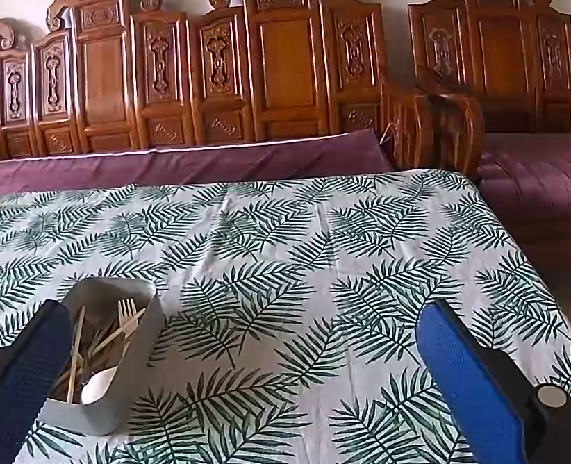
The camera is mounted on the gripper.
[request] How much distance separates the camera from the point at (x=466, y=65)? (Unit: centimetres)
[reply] Roughly 135.3 cm
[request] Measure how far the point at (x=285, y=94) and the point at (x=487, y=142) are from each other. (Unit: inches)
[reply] Roughly 28.0 in
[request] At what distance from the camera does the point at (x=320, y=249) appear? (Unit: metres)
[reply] Roughly 0.661 m
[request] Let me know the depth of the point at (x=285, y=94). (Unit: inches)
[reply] Roughly 56.6 in
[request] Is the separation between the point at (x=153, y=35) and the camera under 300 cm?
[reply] Yes
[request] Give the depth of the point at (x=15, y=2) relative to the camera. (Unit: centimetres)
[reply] Roughly 137.6 cm
